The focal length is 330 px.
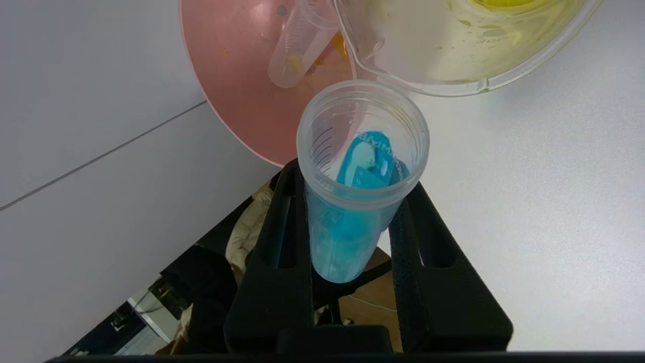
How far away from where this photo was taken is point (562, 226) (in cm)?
22.9

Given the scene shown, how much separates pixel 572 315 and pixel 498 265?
0.066 m

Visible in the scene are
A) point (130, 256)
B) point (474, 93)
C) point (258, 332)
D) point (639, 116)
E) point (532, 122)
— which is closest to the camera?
point (258, 332)

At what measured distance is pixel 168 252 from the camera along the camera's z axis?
2.055 feet

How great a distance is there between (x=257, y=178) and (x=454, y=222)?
57.0 centimetres

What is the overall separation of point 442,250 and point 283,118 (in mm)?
213

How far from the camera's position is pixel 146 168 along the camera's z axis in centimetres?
41.2

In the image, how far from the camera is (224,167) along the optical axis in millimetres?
596

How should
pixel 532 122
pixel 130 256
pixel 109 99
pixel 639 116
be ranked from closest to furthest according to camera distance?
pixel 639 116
pixel 532 122
pixel 109 99
pixel 130 256

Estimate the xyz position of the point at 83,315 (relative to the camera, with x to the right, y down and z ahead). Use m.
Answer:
(-0.372, 0.215, 0.509)

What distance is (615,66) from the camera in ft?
0.545

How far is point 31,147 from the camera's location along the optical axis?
0.268 metres

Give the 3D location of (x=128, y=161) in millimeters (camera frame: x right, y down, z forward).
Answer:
(-221, -21, 374)

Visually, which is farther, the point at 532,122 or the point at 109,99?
the point at 109,99

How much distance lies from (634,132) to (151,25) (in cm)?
35.4

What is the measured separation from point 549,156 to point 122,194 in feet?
1.447

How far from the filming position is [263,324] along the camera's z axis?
2.64 inches

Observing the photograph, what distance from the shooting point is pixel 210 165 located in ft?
1.792

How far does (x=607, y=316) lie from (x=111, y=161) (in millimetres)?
476

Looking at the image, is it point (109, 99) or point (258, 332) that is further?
point (109, 99)

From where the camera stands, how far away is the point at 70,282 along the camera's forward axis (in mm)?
425

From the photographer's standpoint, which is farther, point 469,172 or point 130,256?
point 130,256

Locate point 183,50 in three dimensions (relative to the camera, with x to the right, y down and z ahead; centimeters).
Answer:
(-14.0, -13.2, 33.3)
